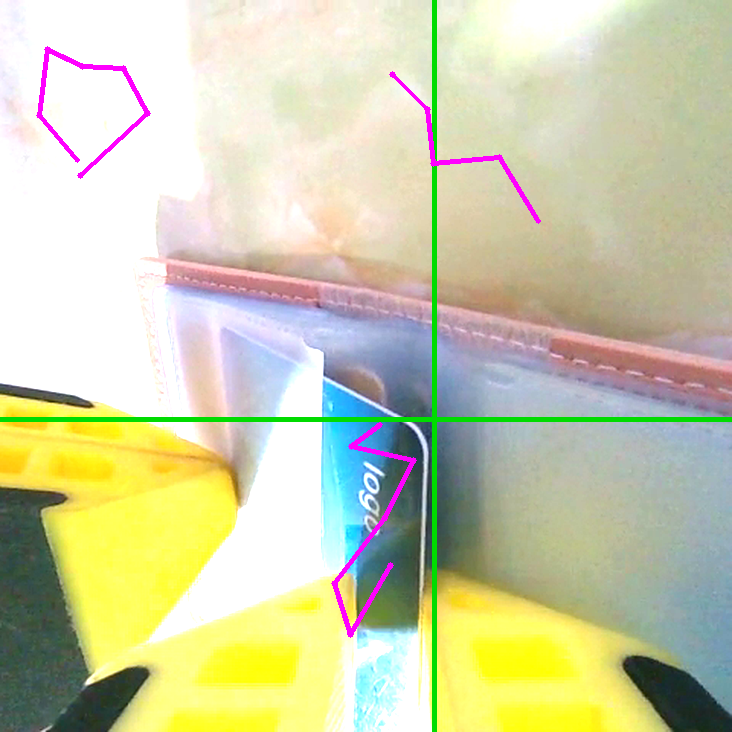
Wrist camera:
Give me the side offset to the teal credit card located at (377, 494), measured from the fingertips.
left by 0.1 cm
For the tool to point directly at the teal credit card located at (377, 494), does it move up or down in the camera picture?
up
